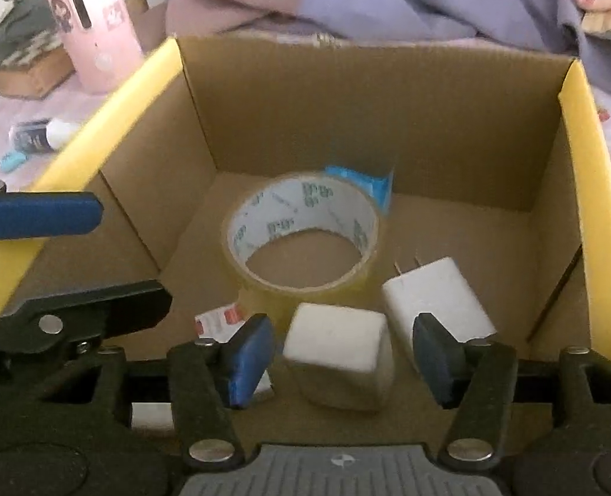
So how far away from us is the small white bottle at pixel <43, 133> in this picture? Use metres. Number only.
0.38

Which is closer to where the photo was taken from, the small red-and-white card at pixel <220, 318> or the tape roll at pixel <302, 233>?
small red-and-white card

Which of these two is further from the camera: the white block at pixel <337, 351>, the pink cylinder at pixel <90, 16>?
pink cylinder

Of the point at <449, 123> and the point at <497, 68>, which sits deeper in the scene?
point at <449, 123>

